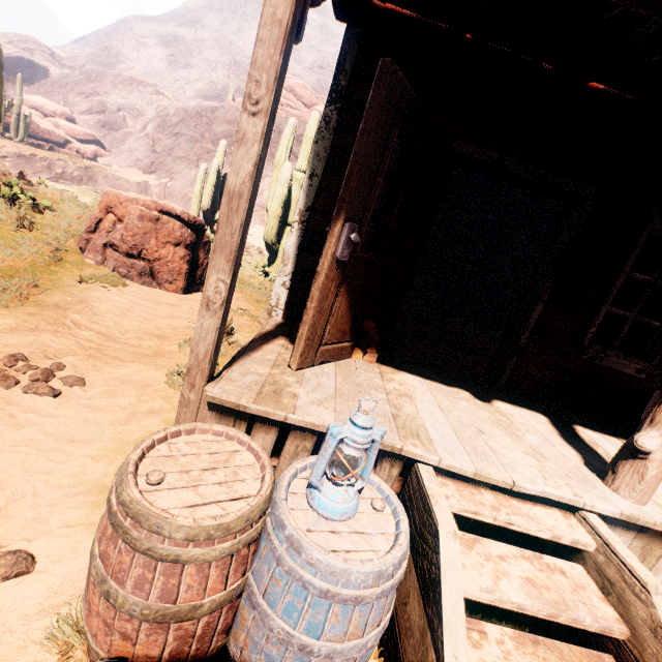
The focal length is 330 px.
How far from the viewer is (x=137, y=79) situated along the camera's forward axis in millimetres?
52688

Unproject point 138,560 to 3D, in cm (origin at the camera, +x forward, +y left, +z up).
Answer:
(114, 66, -79)

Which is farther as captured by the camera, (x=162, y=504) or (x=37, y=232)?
(x=37, y=232)

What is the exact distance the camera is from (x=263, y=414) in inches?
79.0

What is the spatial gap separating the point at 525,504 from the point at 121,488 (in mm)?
2320

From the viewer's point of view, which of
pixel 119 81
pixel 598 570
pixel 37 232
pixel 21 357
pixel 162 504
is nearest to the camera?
pixel 162 504

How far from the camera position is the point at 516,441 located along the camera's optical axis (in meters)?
2.66

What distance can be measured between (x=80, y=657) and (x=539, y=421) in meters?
3.68

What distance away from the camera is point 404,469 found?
2.36 metres

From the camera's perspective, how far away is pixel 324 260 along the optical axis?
2.41 metres

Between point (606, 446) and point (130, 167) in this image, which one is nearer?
point (606, 446)

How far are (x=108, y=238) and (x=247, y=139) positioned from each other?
5.67 m

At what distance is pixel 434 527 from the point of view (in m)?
1.66

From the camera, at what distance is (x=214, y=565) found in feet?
3.92

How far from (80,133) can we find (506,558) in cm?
5118

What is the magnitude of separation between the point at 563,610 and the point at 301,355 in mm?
2093

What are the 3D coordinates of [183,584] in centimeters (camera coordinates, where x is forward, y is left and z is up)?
(116, 52, -89)

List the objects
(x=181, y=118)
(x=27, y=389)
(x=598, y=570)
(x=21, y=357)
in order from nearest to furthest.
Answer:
(x=598, y=570), (x=27, y=389), (x=21, y=357), (x=181, y=118)

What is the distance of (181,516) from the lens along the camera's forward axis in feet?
3.77

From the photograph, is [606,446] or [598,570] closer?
[598,570]

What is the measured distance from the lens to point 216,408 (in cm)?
210

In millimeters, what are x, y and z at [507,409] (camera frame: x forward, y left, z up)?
(3328, -1773, -785)

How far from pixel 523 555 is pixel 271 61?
10.0ft
